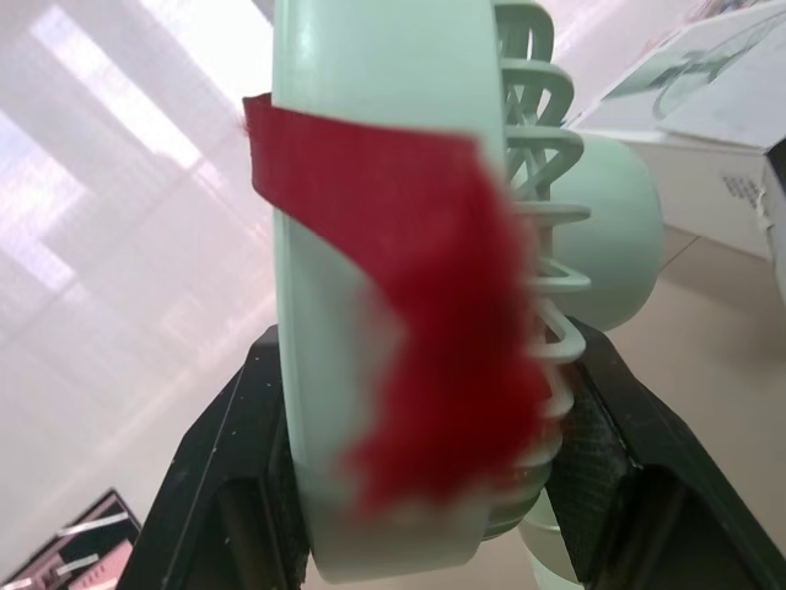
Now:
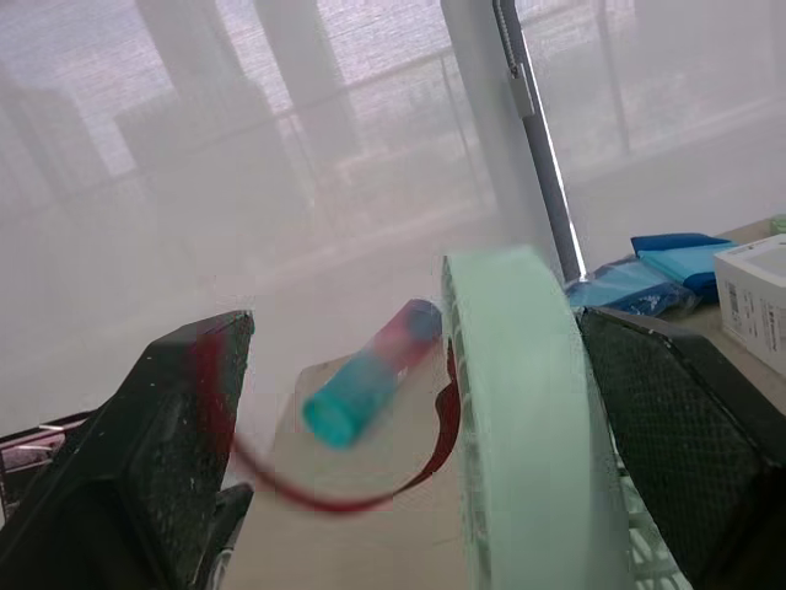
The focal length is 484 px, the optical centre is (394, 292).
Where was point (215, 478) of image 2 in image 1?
on the gripper
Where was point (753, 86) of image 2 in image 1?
out of view
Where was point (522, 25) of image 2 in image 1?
out of view
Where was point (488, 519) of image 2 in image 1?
moved
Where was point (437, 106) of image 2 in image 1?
hidden
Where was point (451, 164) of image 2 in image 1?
hidden
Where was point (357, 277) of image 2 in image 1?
hidden
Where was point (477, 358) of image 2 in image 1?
moved
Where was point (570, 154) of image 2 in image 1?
hidden
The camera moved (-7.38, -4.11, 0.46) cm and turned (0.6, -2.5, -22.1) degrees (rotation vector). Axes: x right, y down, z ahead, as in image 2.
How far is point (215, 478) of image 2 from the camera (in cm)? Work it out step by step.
Same point in image 1: it moves with the camera, so can't triangulate
Depth ≈ 7.8 cm
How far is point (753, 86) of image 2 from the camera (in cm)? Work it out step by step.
Same point in image 1: out of view, so can't triangulate
Depth ≈ 72.5 cm
